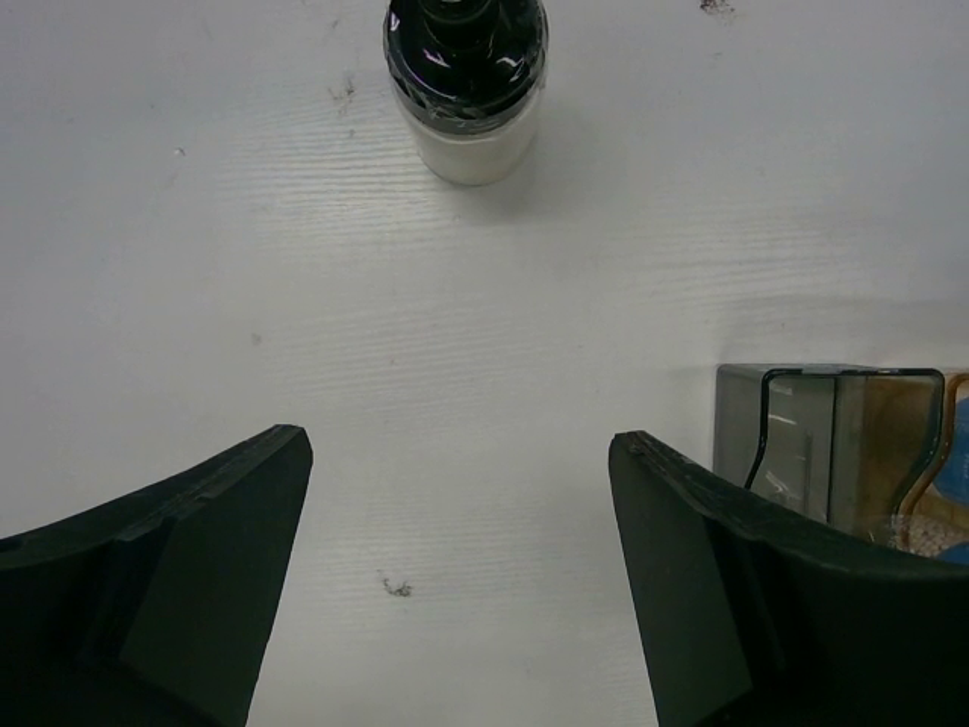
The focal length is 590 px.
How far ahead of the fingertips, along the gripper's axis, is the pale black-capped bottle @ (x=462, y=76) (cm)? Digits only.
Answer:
12.2
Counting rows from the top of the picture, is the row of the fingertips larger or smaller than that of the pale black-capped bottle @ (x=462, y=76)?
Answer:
Larger
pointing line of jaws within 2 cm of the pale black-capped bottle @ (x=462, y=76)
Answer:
No
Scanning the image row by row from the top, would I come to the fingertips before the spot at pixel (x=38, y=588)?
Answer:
Yes
